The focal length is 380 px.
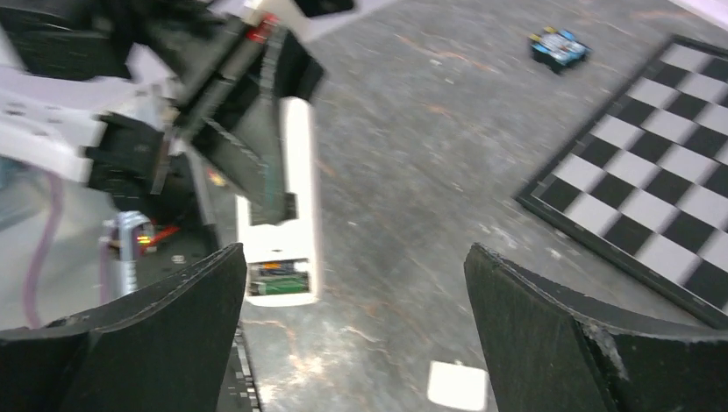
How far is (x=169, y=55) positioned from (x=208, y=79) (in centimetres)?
5.6

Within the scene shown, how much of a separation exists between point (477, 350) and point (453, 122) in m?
0.286

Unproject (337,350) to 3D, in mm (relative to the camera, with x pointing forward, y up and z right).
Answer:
(380, -145, -27)

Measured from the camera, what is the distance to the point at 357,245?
1.431 feet

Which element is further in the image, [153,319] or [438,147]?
[438,147]

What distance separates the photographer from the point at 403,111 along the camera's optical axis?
528 mm

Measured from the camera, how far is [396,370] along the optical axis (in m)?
0.360

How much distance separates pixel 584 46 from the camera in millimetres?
498

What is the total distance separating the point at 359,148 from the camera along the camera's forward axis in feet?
1.674

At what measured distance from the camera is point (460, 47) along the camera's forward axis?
1.877 ft

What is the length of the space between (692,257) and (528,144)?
19.5 cm

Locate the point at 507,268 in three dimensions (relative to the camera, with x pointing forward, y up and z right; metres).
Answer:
(0.112, -0.018, 0.042)

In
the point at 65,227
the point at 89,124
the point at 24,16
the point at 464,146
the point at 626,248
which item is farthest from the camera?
the point at 65,227

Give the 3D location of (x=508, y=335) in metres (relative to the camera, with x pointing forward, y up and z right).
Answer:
(0.107, -0.036, 0.041)

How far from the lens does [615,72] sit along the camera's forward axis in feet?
1.603

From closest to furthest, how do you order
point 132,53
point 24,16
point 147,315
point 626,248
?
point 147,315
point 24,16
point 132,53
point 626,248

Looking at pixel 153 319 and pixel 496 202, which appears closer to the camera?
pixel 153 319

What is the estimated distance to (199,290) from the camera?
10.4 centimetres

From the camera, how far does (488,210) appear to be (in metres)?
0.425

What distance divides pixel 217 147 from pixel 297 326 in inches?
9.05

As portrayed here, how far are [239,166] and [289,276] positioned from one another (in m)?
0.076

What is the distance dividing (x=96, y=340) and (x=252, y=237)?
178 millimetres

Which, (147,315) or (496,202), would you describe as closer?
(147,315)
